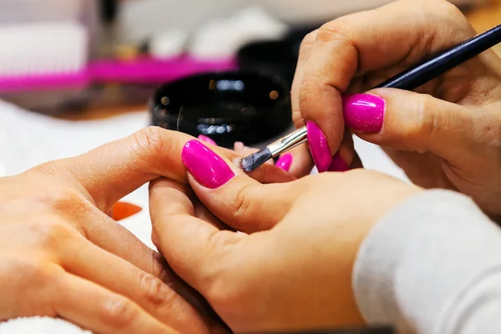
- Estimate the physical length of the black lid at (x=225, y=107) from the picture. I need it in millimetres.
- I make the black lid at (x=225, y=107) about 68 millimetres.
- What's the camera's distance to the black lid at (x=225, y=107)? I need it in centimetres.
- About 41 centimetres.
